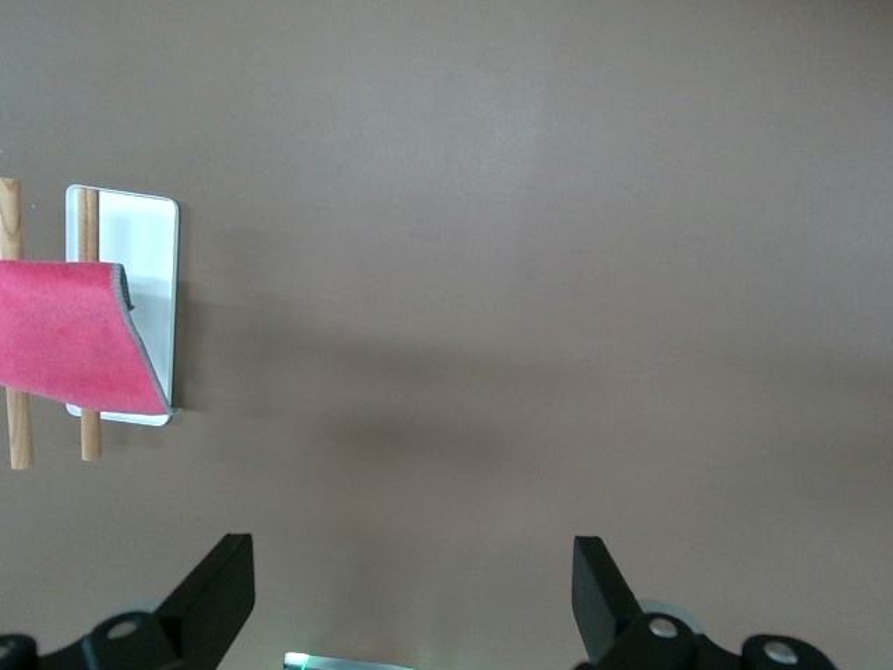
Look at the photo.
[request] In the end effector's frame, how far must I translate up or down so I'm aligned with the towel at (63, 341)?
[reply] up 3.8 cm
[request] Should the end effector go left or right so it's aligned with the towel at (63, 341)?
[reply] left
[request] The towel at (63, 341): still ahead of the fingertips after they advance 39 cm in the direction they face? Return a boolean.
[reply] false
